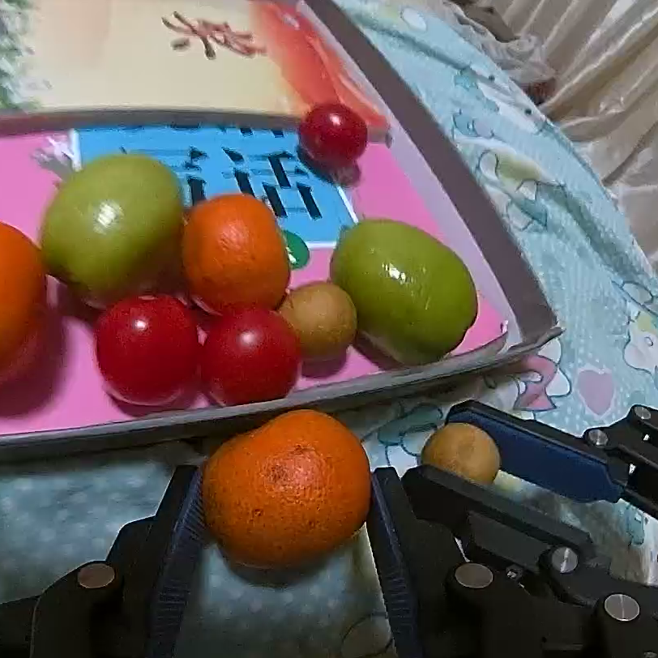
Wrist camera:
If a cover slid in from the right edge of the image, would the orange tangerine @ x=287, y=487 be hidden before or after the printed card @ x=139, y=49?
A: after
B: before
B: before
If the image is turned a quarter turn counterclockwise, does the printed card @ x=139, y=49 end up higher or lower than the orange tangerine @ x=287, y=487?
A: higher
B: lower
B: lower
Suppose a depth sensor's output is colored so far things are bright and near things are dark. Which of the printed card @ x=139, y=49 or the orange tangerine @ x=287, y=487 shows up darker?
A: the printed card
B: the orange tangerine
B: the orange tangerine
